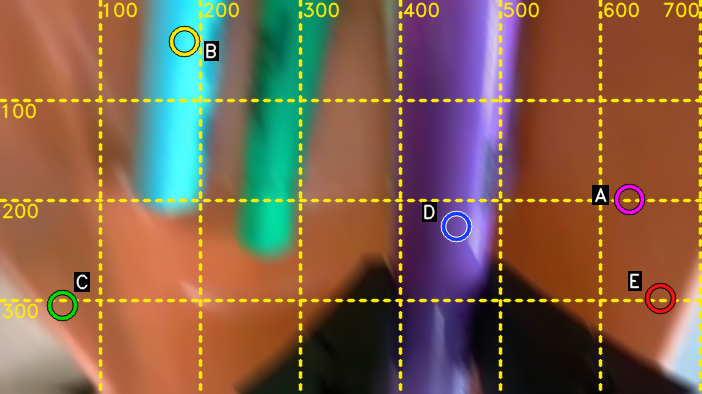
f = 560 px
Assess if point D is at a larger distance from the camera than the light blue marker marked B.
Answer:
no
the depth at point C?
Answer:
12.9 cm
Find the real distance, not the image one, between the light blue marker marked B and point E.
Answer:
12.0 cm
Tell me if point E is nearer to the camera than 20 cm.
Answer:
yes
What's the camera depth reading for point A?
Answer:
12.6 cm
